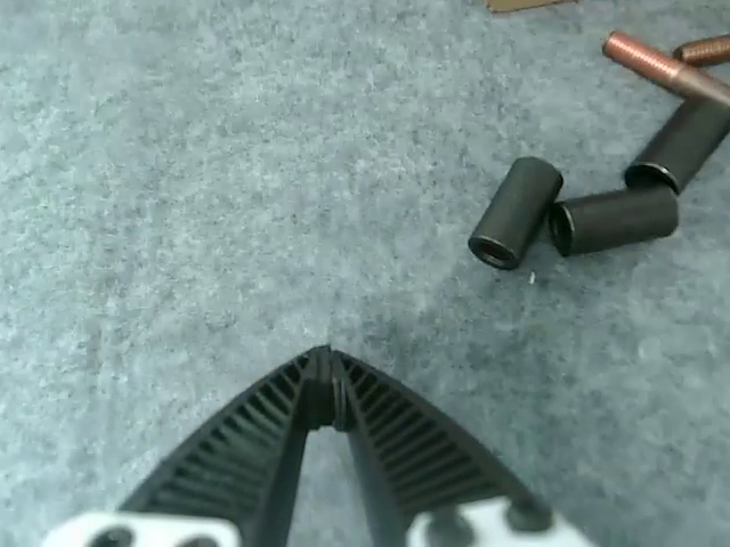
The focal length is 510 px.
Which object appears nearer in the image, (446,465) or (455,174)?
(446,465)

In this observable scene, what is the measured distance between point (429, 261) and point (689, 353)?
0.274ft

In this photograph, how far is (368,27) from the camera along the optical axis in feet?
0.70

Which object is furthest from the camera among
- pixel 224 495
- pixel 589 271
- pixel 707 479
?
pixel 589 271

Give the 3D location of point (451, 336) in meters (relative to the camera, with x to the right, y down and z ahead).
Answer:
(0.028, 0.020, 0.164)

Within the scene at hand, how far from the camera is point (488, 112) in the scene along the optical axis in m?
0.19

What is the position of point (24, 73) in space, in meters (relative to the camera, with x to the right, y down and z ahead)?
(-0.145, -0.086, 0.220)

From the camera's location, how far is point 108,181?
0.20 m

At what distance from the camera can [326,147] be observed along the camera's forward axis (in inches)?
7.61

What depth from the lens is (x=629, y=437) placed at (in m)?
0.15

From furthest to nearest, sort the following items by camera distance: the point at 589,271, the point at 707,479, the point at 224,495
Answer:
the point at 589,271, the point at 707,479, the point at 224,495

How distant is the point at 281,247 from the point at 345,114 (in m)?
0.06

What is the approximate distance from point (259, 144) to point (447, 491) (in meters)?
0.15

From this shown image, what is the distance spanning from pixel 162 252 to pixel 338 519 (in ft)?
0.35

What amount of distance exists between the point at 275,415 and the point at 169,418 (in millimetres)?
78

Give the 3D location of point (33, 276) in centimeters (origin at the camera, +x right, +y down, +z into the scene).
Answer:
(-11.8, 0.1, 18.4)

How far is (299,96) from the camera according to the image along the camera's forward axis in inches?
8.00

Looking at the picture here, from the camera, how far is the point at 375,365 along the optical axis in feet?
0.54

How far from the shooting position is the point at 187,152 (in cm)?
19.7

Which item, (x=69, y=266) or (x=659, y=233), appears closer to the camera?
(x=659, y=233)

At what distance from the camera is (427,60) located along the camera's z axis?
20.5 cm

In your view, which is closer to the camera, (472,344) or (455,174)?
(472,344)

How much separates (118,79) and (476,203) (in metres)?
0.15
